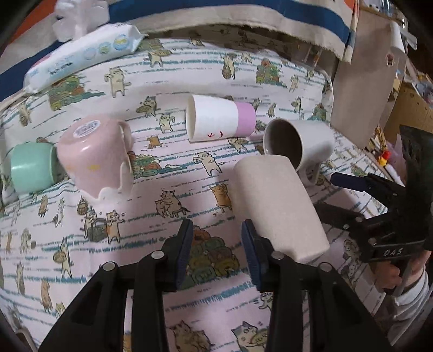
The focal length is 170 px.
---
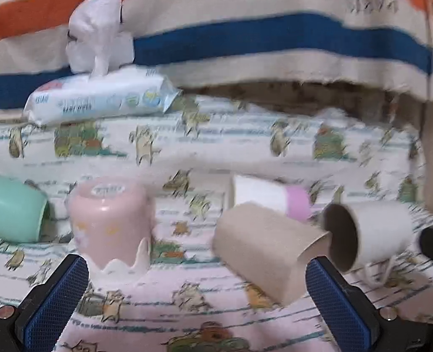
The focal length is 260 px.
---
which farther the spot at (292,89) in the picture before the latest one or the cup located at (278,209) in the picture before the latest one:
the spot at (292,89) in the picture before the latest one
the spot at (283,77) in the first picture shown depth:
31 centimetres
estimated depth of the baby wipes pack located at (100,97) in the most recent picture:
30 centimetres
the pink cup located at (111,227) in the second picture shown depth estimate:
21 centimetres
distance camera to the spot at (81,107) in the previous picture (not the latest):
18 centimetres
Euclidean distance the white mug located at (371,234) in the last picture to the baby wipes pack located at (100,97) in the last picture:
36 centimetres
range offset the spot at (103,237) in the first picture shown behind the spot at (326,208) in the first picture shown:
2 centimetres
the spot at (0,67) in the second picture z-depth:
27 centimetres
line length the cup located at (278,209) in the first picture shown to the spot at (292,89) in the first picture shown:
38 centimetres
